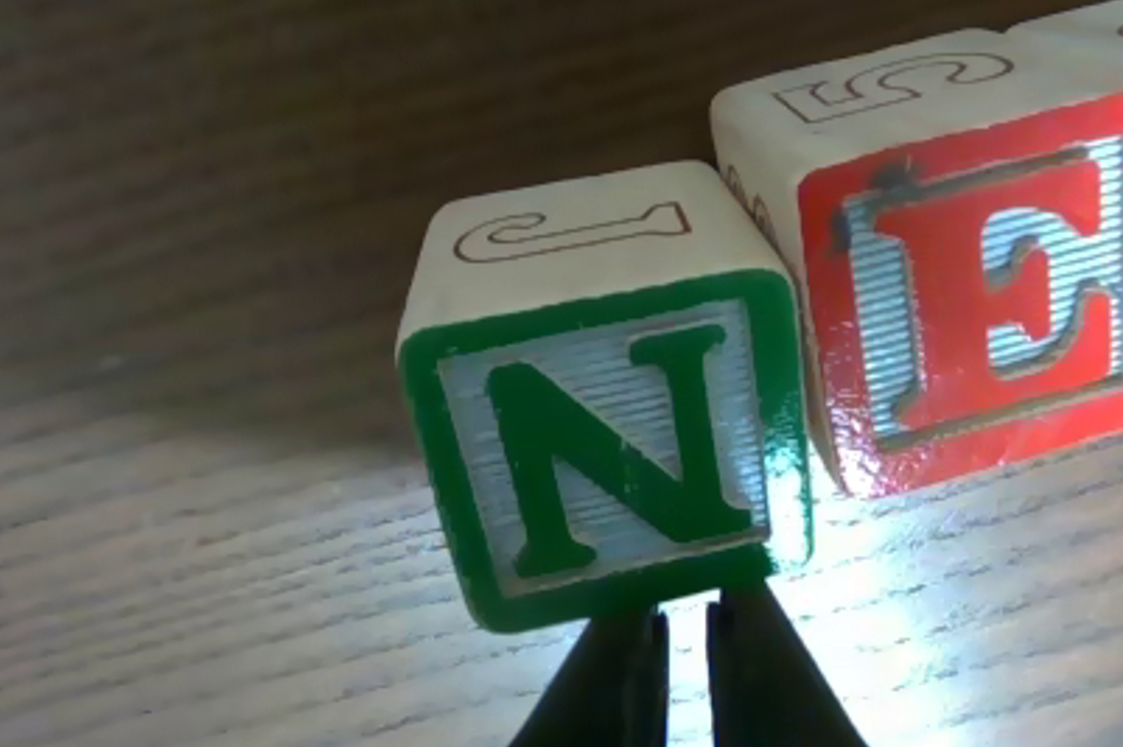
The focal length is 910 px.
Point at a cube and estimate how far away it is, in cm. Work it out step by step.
Position in the image: (597, 353)
Opposite edges: (419, 429), (798, 353)
Apparent size = √((798 − 419)² + (429 − 353)²) = 387 px
True size ≈ 2.7 cm
Depth = focal length × true size / apparent size = 910 × 2.7 / 387 = 6.3 cm
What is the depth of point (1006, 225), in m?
0.067
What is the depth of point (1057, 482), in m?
0.118
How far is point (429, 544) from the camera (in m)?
0.106
